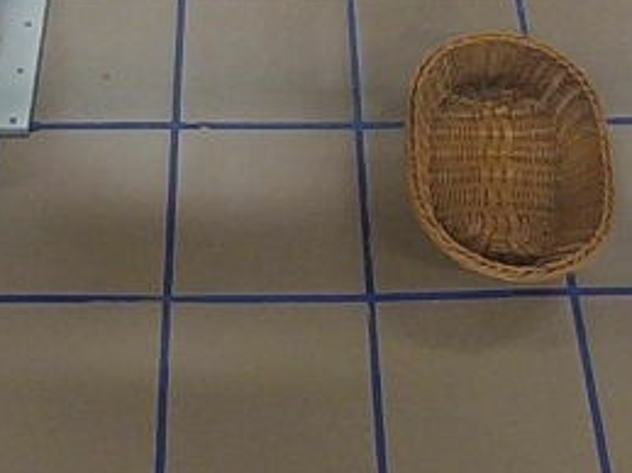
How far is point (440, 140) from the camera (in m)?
1.148
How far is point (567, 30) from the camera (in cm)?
125.7
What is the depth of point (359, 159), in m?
1.157
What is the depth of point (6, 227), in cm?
111.5
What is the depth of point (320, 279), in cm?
107.6
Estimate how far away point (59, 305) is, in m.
1.059
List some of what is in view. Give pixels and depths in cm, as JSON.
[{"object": "wicker basket", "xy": [511, 152], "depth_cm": 113.9}]
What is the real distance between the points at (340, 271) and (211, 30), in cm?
40.2
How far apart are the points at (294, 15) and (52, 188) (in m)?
0.416
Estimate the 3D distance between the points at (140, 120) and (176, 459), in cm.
43.9
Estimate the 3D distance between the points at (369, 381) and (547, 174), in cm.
35.0
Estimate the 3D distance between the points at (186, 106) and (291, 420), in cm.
43.7
